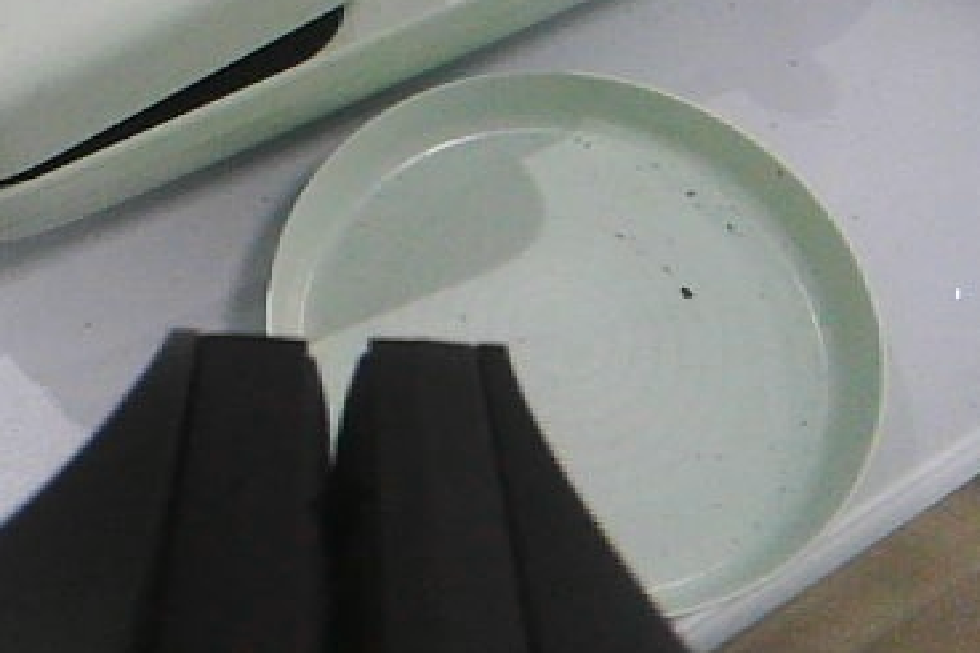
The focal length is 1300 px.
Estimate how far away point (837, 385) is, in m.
0.397
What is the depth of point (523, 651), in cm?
7.7
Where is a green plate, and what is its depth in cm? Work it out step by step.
Location: (672, 294)
Endpoints: (341, 145), (860, 470)
Apparent size = √((860 - 341)² + (470 - 145)²) = 612 px
Real size ≈ 18.3 cm
Distance = focal length · real size / apparent size = 1300 · 18.3 / 612 = 38.9 cm
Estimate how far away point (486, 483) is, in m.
0.093
